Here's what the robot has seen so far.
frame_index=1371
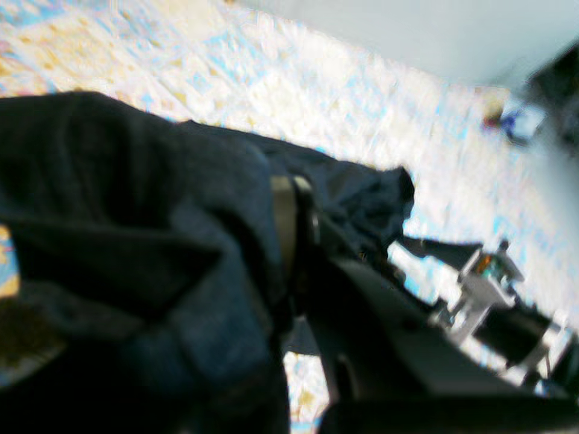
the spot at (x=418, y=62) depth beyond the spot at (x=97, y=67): 37.1 centimeters
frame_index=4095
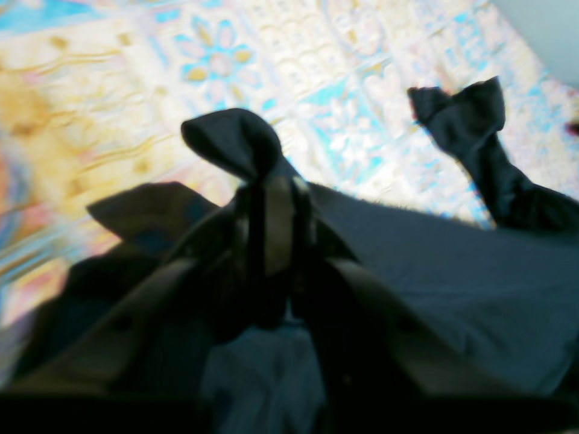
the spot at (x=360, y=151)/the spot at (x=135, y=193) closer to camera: the spot at (x=135, y=193)
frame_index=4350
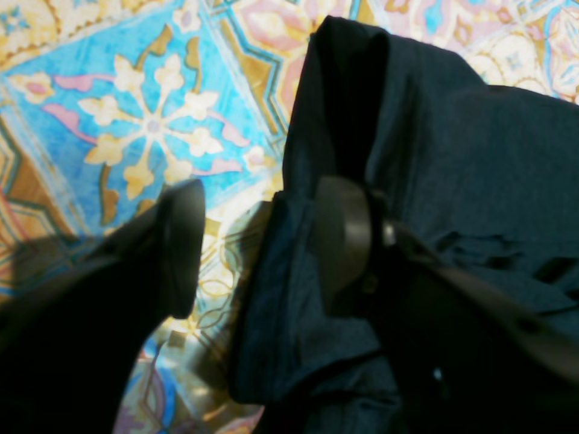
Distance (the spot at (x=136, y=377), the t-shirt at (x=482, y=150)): 19.0 centimeters
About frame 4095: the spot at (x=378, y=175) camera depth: 29.8 centimeters
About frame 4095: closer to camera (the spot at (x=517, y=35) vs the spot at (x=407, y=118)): the spot at (x=407, y=118)
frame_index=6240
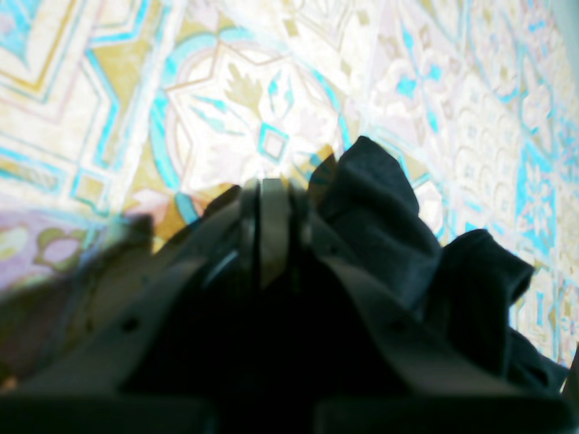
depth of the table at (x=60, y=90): 10.1 centimeters
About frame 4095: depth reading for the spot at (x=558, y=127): 64.0 centimeters
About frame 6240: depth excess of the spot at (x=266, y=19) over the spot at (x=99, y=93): 4.1 centimeters
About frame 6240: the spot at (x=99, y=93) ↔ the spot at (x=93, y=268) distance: 5.9 centimeters
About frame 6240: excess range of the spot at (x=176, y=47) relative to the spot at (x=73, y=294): 2.2 centimeters
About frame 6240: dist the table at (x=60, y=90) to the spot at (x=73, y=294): 6.6 centimeters
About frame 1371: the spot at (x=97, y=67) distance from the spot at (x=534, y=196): 86.2 centimeters
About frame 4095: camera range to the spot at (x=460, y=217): 36.1 centimeters
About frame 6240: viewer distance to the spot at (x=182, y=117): 12.5 centimeters
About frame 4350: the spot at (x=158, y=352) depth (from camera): 13.9 centimeters
